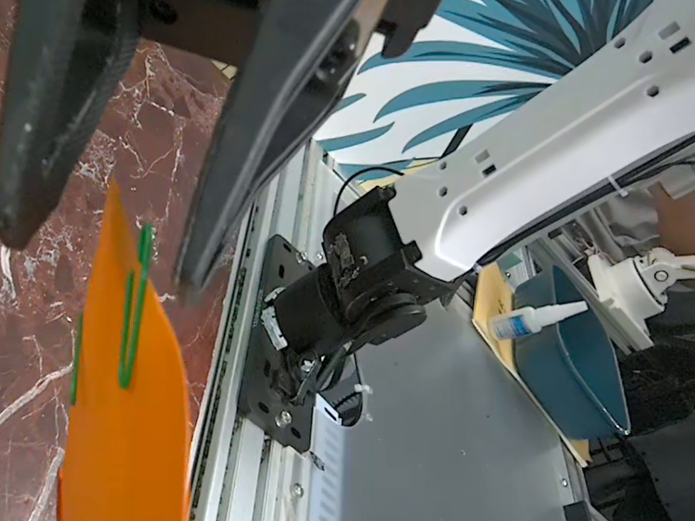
> Along the viewing direction, how far away is the point at (240, 330)?
a. 1441 millimetres
b. 854 millimetres
c. 506 millimetres
d. 2430 millimetres
c
> How far is the point at (258, 502) from me, looking through this camera?
a. 273 millimetres
b. 435 millimetres
c. 1106 millimetres
d. 694 millimetres
b
> How far apart, point to point, are the point at (14, 70) and the point at (340, 356)?
a. 128 millimetres
b. 448 millimetres
c. 239 millimetres
b
> Let me know the depth of the point at (314, 377).
a. 1738 millimetres
b. 954 millimetres
c. 524 millimetres
c
> Report the depth value at the point at (14, 70).
a. 155 millimetres
b. 93 millimetres
b
> I'd like to know the distance between the point at (170, 39) and the point at (240, 330).
a. 114 millimetres
b. 369 millimetres
c. 205 millimetres
b
> Distance, the point at (258, 502) to the point at (314, 377)?
a. 62 millimetres
b. 33 millimetres
c. 117 millimetres
c
